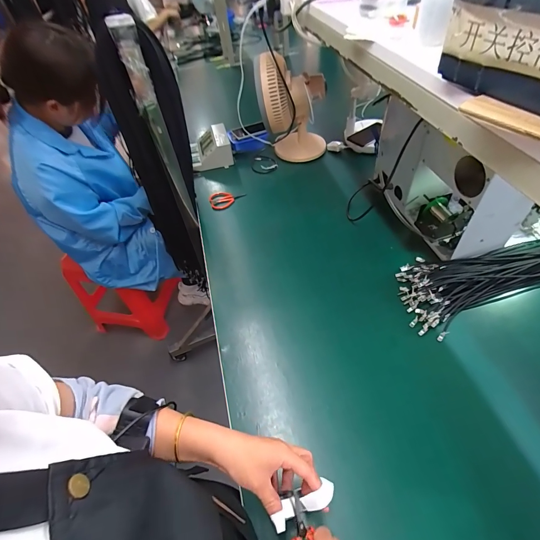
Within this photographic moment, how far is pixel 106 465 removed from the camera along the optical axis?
252 mm

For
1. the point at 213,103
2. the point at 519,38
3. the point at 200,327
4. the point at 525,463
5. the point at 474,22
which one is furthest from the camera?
the point at 213,103

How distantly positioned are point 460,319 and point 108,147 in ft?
3.676

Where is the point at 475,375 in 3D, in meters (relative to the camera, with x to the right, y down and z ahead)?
(0.403, 0.207, 0.606)

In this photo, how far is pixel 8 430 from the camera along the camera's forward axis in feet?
0.676

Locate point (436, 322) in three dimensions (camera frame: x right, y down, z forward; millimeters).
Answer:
(355, 113, 662)

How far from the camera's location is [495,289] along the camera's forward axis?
69.9cm

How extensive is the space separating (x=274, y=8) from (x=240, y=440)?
2.941 ft

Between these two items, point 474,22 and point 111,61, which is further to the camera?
point 111,61

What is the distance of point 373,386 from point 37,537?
1.890 feet

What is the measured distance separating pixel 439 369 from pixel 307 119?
879mm

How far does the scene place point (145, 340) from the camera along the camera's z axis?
5.251 ft

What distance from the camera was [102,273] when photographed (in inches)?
45.96

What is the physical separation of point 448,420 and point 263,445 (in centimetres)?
40.9

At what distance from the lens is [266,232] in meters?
0.933

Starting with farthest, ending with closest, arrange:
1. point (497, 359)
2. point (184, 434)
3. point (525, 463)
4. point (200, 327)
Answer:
point (200, 327) > point (497, 359) > point (525, 463) > point (184, 434)

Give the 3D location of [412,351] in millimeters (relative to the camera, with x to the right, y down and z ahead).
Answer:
(301, 172, 653)

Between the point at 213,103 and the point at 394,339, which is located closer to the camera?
the point at 394,339

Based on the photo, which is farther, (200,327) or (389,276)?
(200,327)

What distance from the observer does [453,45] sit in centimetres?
28.5

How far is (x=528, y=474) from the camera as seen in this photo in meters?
0.506

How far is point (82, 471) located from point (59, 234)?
998mm

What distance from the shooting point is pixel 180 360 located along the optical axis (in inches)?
57.41
